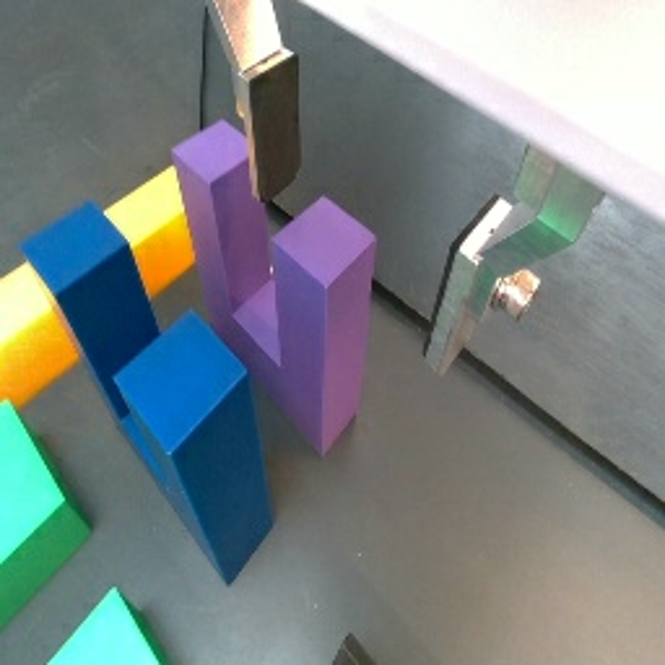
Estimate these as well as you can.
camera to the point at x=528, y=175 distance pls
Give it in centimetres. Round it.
Its depth is about 10 centimetres.
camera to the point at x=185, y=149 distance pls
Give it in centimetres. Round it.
Its depth is about 19 centimetres.
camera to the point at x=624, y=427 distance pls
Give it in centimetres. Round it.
Its depth is about 22 centimetres.
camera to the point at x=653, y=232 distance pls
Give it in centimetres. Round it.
Its depth is about 21 centimetres.
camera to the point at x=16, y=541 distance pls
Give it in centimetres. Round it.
Its depth is about 17 centimetres.
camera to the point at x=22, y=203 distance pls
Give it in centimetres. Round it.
Its depth is about 28 centimetres.
